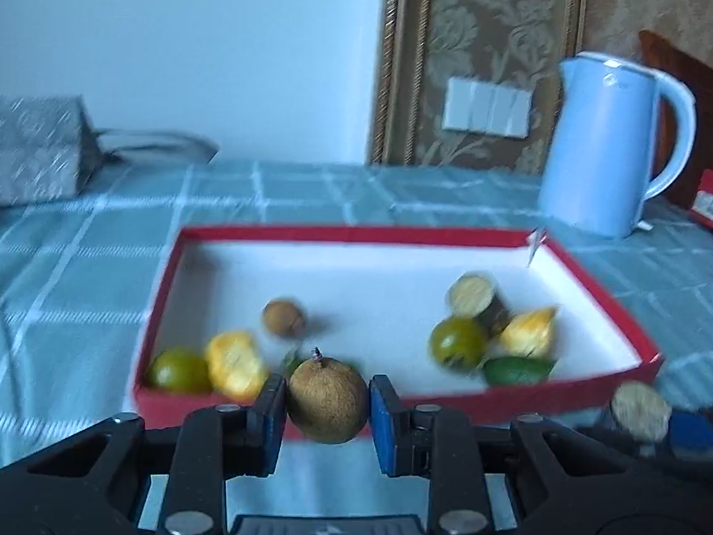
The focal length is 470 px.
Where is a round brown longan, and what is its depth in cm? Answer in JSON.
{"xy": [327, 400], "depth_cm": 13.9}
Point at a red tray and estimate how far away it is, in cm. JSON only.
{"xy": [480, 405], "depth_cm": 21.6}
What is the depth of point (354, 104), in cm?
73.0
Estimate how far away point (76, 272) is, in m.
0.340
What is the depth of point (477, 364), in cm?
26.1
